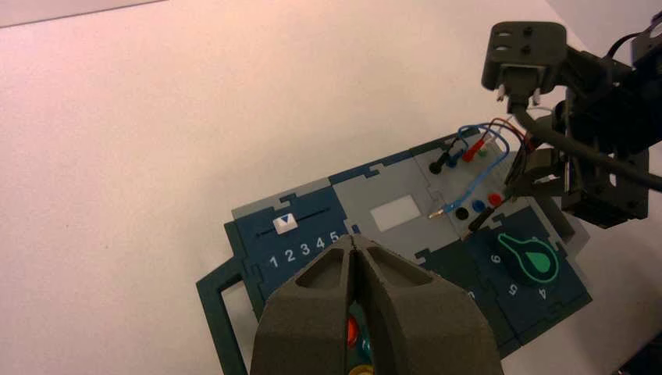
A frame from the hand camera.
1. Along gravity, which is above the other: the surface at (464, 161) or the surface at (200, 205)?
the surface at (464, 161)
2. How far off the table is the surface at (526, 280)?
around 0.096 metres
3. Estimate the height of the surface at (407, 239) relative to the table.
around 0.084 metres
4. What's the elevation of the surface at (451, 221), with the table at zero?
around 0.084 metres
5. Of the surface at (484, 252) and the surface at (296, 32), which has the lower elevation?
the surface at (296, 32)
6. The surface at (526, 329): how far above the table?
around 0.085 metres
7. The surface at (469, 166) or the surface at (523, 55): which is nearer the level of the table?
the surface at (469, 166)
